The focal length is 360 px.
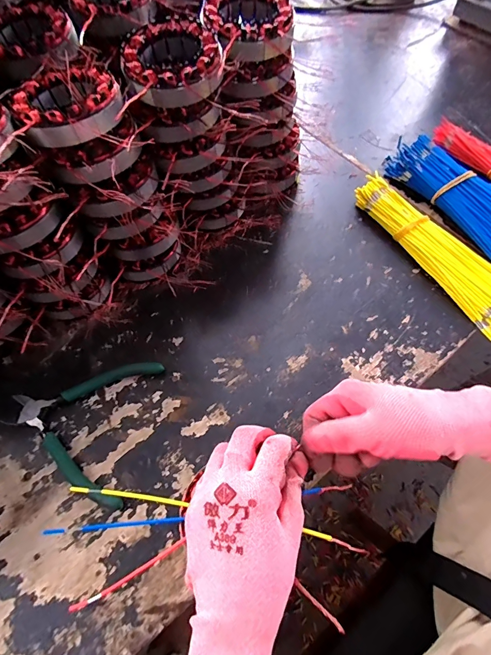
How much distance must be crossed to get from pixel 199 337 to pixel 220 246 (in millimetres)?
130

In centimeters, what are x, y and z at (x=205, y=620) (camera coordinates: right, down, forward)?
(-2.5, 17.9, 21.8)

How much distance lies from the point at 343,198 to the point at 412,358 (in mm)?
239

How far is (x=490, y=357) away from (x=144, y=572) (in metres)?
1.02

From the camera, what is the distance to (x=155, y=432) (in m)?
0.34

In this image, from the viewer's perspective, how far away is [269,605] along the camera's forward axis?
209 mm

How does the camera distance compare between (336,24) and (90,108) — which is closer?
(90,108)

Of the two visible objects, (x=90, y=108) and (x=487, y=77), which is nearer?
(x=90, y=108)

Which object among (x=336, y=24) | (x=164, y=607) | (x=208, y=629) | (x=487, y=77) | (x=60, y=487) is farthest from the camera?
(x=336, y=24)

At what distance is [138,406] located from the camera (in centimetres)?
35.1

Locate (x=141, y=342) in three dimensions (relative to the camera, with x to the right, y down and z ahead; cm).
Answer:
(-11.2, 1.7, 38.5)

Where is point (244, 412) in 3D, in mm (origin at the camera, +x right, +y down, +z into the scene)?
(-1, 82, 343)

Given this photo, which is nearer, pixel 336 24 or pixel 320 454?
pixel 320 454

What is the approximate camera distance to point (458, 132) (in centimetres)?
49.9

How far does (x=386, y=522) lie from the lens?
79.4 centimetres

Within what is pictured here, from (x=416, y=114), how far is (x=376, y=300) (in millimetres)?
359

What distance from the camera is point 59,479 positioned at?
320mm

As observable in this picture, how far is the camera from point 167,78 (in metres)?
0.29

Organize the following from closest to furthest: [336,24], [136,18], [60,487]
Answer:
[60,487], [136,18], [336,24]

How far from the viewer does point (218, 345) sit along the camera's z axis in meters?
0.38

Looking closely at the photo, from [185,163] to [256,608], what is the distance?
363mm

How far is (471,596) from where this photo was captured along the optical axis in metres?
0.35

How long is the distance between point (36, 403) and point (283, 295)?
27.9 centimetres
